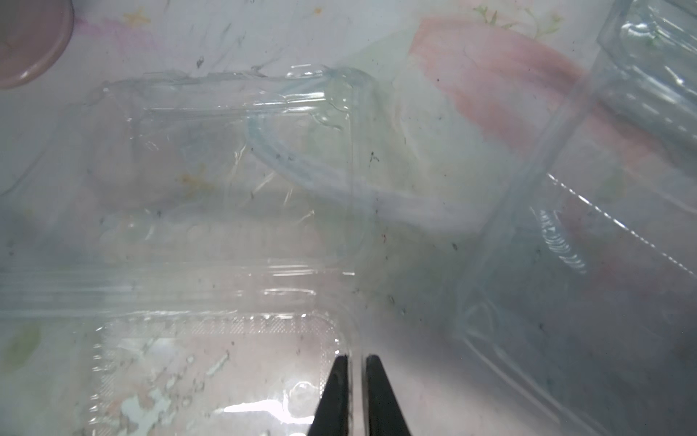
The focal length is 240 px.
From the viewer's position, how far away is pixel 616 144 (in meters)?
0.157

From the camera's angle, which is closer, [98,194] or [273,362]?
[273,362]

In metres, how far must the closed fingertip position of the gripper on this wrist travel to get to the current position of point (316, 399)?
0.062

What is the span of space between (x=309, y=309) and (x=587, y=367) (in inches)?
6.22

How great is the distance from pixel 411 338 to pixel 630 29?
0.821 ft

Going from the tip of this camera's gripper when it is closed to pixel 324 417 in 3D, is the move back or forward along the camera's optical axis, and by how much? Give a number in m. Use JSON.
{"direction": "back", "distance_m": 0.030}

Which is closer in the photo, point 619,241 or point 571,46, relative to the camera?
point 619,241

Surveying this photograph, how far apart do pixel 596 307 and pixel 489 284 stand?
0.200 ft

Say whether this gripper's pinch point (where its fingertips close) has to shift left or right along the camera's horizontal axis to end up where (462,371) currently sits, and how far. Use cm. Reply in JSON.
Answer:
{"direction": "right", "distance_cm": 6.2}

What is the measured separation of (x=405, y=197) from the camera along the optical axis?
0.156 m

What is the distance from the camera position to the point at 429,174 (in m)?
0.158

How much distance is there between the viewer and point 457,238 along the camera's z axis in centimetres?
15.0

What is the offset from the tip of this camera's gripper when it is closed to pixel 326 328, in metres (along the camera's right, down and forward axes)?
(-0.015, 0.006, 0.048)

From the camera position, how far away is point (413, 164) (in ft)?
0.523

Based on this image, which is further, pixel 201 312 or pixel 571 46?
pixel 571 46

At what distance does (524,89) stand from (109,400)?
31.6 cm

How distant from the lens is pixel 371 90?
6.69 inches

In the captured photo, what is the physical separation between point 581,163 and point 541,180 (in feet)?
0.093

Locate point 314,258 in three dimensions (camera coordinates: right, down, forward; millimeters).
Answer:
(-22, 20, 151)

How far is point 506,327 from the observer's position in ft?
0.460

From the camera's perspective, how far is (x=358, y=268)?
14.9 centimetres

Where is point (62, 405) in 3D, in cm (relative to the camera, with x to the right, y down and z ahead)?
(-16.8, 9.8, 14.2)

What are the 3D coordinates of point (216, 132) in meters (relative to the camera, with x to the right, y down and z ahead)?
(-0.092, -0.059, 0.168)

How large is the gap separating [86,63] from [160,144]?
0.090 meters

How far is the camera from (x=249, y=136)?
167mm
